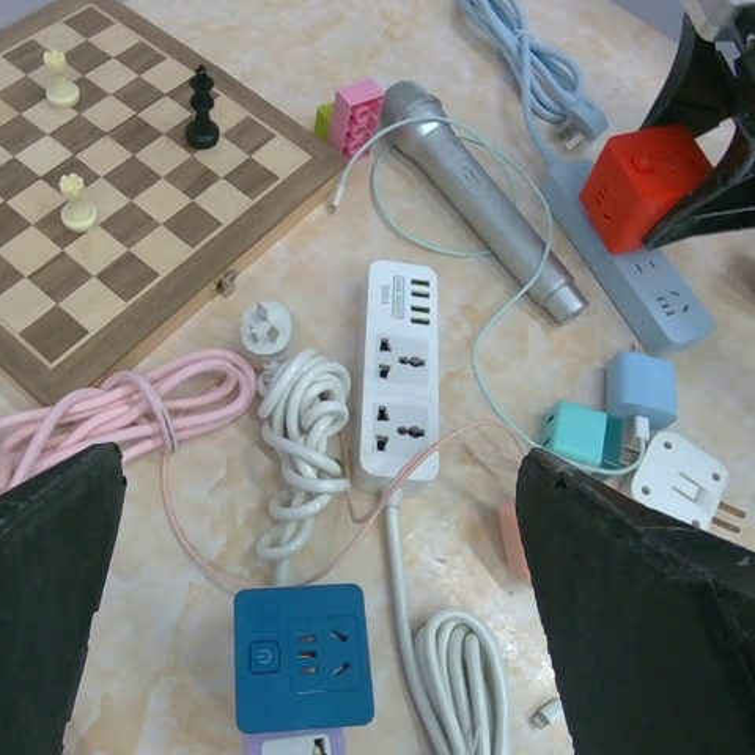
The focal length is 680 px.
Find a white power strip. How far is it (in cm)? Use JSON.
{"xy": [401, 365], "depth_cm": 43.9}
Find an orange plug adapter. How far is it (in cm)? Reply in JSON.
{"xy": [651, 165], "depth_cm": 45.0}
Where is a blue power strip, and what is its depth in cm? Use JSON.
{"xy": [299, 625], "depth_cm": 30.0}
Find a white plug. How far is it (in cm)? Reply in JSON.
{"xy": [678, 480], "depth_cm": 44.0}
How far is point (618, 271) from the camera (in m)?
0.506
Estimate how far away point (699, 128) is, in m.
0.474
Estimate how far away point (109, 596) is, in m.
0.382
